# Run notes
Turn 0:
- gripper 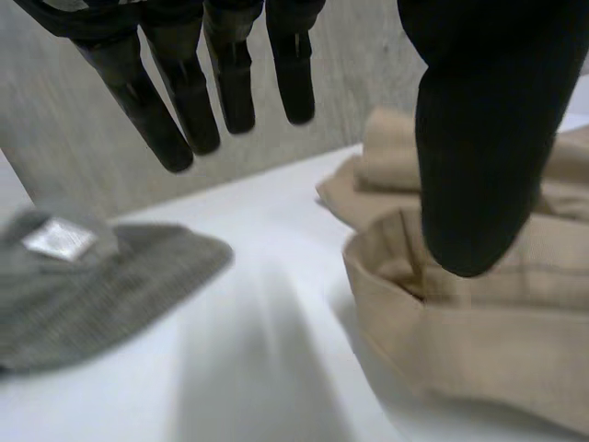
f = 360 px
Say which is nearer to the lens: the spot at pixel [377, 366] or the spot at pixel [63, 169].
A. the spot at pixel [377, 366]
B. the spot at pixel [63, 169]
A. the spot at pixel [377, 366]

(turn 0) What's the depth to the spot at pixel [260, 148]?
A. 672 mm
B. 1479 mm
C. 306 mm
A. 672 mm

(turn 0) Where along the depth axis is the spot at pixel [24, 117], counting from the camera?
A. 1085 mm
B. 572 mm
B. 572 mm

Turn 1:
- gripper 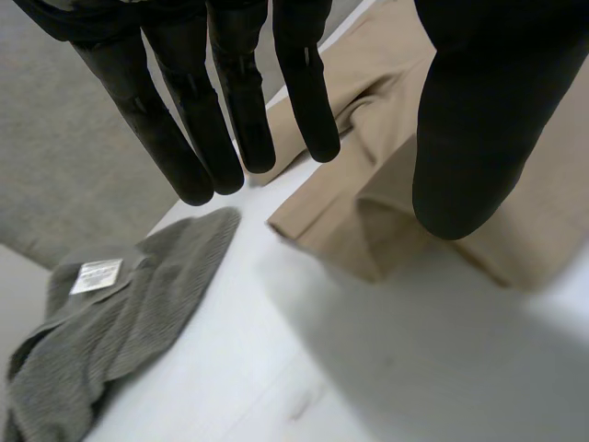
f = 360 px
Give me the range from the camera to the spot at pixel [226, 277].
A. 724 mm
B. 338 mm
B. 338 mm

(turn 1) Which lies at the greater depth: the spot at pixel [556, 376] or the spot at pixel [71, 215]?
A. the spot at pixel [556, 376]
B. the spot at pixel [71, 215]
B. the spot at pixel [71, 215]

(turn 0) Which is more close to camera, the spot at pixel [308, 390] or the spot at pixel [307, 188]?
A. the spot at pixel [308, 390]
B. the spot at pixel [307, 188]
A. the spot at pixel [308, 390]

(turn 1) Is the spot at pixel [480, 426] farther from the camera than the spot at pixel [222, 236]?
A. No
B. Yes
A. No

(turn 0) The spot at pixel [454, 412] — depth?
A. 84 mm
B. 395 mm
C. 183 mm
C. 183 mm

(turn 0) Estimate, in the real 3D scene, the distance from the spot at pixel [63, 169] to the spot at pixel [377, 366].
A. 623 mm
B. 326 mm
A. 623 mm

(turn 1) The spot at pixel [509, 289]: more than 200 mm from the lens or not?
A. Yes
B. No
B. No

